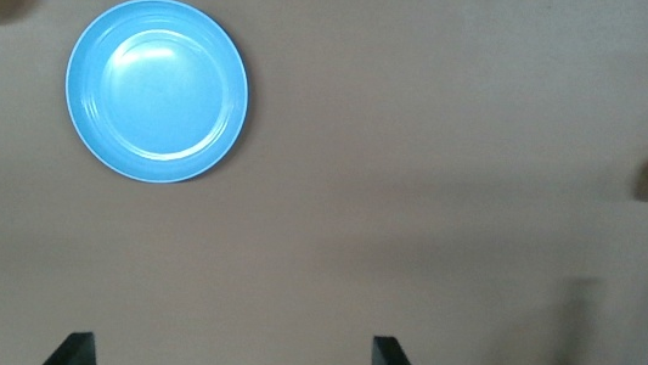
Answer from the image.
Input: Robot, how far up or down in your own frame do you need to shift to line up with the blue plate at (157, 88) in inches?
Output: 4.5 inches up.
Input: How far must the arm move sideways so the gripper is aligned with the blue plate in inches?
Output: 4.4 inches to the left.
